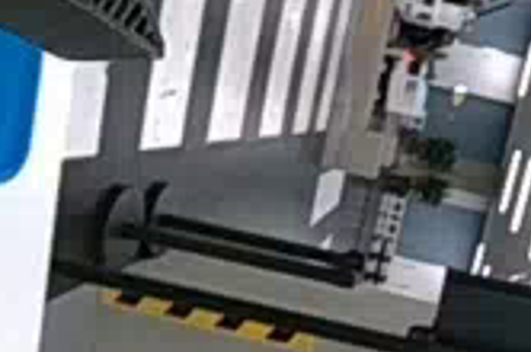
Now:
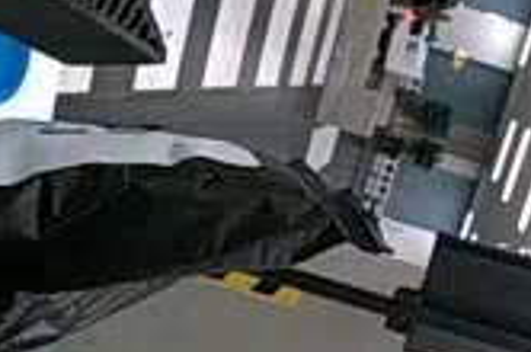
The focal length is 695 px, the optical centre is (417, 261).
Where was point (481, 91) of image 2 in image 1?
[483, 124]
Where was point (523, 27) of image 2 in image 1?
[519, 59]
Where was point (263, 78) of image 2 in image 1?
[267, 128]
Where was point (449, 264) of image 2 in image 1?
[460, 299]
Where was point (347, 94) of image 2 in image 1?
[350, 137]
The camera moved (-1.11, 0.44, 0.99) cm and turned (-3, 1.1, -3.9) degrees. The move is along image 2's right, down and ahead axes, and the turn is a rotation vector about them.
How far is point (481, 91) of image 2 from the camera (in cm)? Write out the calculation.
Match in image 1: (483, 124)
Lens distortion: small
Without the rotation = (483, 124) rotated by (3, -1.1, 3.9) degrees = (481, 91)
Shift in x = 481 - 481 = 0 px, too small to triangulate
Depth ≈ 888.0 cm
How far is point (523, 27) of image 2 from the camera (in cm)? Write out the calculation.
Match in image 1: (519, 59)
Lens distortion: small
Without the rotation = (519, 59) rotated by (3, -1.1, 3.9) degrees = (522, 27)
Shift in x = 522 - 523 = -1 px, too small to triangulate
Depth ≈ 870.8 cm
